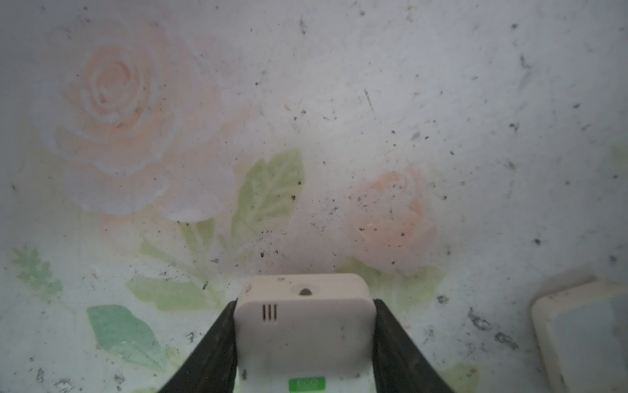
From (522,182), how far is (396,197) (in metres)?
0.06

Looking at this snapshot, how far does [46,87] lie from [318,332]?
17.3cm

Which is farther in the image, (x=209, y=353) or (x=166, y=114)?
(x=166, y=114)

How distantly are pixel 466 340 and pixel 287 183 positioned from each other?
0.397 ft

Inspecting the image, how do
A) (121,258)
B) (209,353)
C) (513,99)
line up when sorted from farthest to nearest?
(121,258) > (513,99) > (209,353)

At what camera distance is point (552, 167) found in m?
0.10

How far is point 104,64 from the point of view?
110 mm

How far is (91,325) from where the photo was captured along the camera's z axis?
0.13 metres

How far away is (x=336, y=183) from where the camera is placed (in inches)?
4.31

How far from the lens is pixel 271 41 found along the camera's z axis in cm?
10.4

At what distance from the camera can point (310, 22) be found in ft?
0.33

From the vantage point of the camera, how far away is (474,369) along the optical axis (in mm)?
117

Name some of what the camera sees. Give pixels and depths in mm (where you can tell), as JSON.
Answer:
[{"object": "white battery cover", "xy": [584, 333]}, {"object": "white remote control", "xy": [303, 326], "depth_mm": 79}]

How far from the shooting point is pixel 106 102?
0.369ft

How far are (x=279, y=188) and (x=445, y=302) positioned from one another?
102 millimetres

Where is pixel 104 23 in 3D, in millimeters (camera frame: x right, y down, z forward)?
(-99, -76, 108)

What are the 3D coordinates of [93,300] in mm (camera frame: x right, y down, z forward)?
(-122, 60, 127)

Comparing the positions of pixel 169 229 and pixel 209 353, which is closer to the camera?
pixel 209 353
